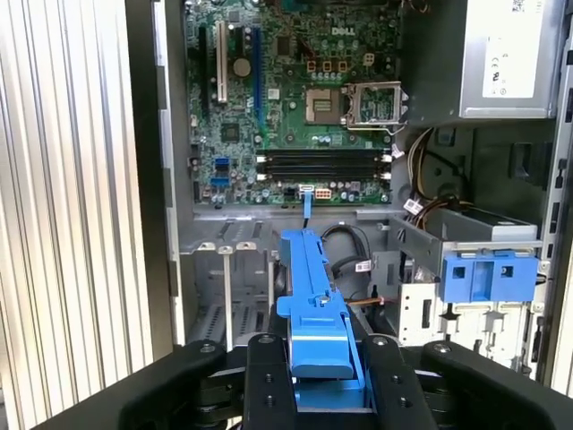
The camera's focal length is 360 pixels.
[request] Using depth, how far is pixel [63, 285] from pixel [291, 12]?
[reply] approx 17.6 in
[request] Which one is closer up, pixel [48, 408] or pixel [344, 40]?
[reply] The closer one is pixel [344, 40].
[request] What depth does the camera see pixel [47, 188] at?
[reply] Close to 17.5 in.
